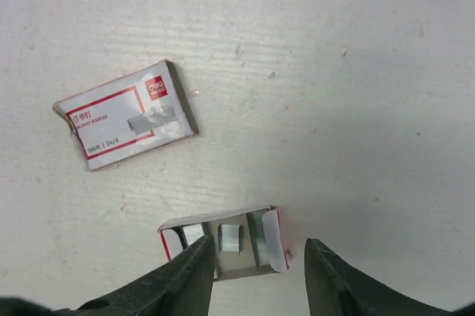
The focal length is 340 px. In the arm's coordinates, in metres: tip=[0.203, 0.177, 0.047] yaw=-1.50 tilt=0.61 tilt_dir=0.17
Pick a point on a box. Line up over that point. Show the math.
Box: pixel (245, 233)
Where the gripper would land: (265, 215)
Gap right in the picture ≈ -0.012 m
Gap up in the picture ≈ -0.012 m
Picture right, in the arm's axes = (cos(yaw), sin(yaw)) = (cos(-1.50), sin(-1.50)) = (0.071, -0.997)
Picture up, in the arm's axes = (-sin(yaw), cos(yaw)) = (0.997, 0.071)
Move = gap right × picture right + gap up × picture up = -0.012 × (0.071, -0.997) + (-0.012) × (0.997, 0.071) = (-0.013, 0.011) m
Target = tip + move = (0.203, 0.177) + (-0.013, 0.011) = (0.190, 0.188) m
Length of the move = √((-0.013)² + 0.011²) = 0.017 m
Already lined up (within 0.02 m)? 0.017 < 0.02, so yes
